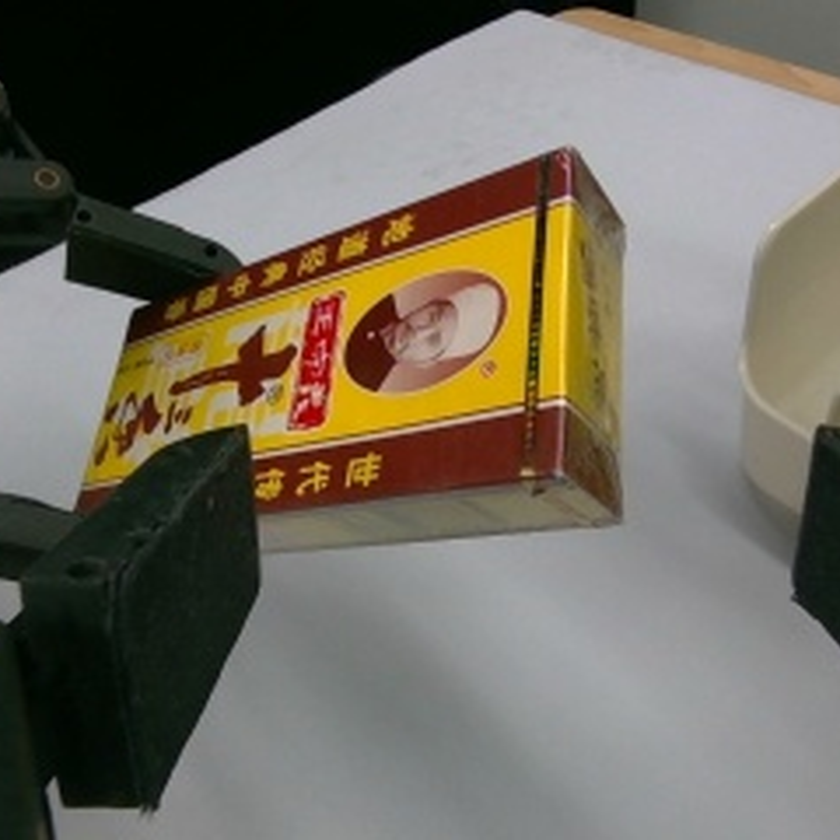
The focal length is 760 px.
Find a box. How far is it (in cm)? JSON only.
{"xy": [407, 348], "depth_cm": 12.7}
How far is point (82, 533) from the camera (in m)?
0.068
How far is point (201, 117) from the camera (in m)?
1.369
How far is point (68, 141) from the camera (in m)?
1.242
